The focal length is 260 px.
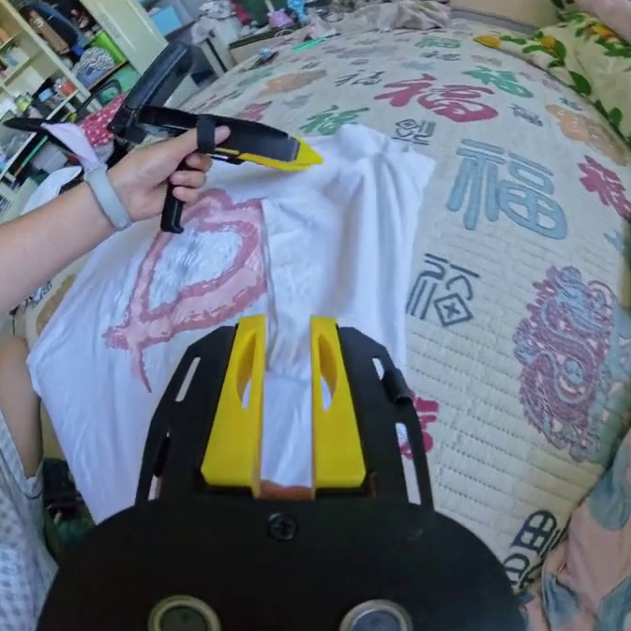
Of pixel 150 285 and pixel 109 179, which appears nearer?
pixel 109 179

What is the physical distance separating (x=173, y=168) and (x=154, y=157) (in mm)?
23

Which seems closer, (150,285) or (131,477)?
(131,477)

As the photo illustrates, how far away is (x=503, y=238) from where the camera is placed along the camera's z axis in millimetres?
211

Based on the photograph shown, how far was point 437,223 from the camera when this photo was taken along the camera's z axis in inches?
9.20

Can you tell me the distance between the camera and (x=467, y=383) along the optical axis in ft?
0.57

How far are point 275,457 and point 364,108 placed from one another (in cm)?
48.9

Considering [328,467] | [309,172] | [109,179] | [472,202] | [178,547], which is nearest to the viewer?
[178,547]

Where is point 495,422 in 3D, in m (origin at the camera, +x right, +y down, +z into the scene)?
(0.133, 0.075, 0.159)

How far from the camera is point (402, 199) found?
245 mm

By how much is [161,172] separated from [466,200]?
0.30m

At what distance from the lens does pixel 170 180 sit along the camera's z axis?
22.3cm

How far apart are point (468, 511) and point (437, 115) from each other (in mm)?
465

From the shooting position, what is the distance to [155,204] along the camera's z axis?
0.739ft

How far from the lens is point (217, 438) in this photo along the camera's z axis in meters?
0.06

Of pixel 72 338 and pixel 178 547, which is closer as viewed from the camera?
pixel 178 547

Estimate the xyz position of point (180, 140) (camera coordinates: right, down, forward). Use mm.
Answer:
(-120, -164, 193)

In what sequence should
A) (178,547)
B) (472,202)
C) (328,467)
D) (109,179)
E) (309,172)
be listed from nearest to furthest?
1. (178,547)
2. (328,467)
3. (109,179)
4. (472,202)
5. (309,172)

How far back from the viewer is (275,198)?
0.956 ft

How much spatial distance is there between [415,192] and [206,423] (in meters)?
0.28

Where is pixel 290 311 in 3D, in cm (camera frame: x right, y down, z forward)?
(-2.2, -0.3, 23.1)

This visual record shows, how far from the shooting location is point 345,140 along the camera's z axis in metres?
0.29

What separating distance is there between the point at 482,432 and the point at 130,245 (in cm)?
50.2
